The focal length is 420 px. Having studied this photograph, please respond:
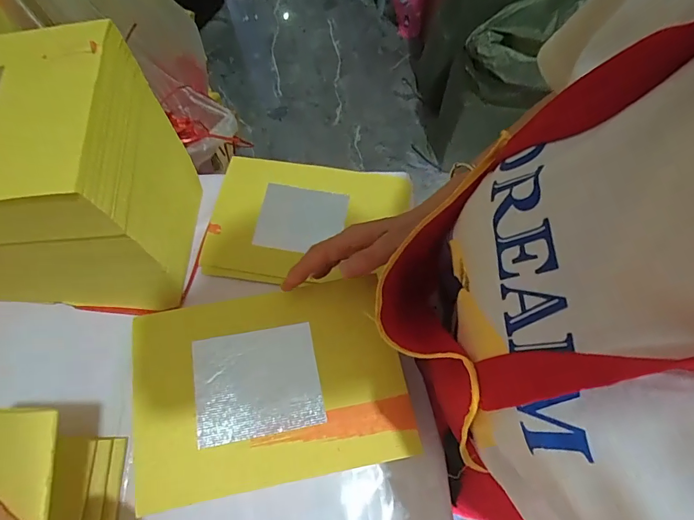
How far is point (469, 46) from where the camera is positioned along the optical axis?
1.199 m

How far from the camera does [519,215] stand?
21.9 cm

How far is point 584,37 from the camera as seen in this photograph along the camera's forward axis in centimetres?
29.5

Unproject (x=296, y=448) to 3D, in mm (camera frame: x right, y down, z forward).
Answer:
(-42, 153, 338)

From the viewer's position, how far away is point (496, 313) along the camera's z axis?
220 millimetres

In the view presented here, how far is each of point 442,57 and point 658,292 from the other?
1619 mm

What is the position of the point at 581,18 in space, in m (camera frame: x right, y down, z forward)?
(0.158, -0.164, 0.296)

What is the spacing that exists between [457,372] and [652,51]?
25.8 cm

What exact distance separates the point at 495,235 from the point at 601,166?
0.056 m

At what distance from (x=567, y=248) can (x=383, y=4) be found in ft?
6.841

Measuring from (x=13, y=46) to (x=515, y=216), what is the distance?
0.380m

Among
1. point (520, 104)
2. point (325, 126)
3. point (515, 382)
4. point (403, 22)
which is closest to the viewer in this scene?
point (515, 382)

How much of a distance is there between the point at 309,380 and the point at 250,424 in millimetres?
61

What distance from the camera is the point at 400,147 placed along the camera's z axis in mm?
1759

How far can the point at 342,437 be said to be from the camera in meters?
0.344

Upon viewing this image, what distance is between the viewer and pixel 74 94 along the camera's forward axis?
296 millimetres

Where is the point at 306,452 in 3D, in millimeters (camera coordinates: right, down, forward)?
(-33, 156, 337)

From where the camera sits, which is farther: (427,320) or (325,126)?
(325,126)

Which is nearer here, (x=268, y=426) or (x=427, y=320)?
(x=268, y=426)

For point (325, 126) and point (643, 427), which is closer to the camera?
point (643, 427)

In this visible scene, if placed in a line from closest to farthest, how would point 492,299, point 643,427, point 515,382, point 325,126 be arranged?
point 643,427 → point 515,382 → point 492,299 → point 325,126

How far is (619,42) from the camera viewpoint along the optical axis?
215 millimetres

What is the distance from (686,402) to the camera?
0.502ft
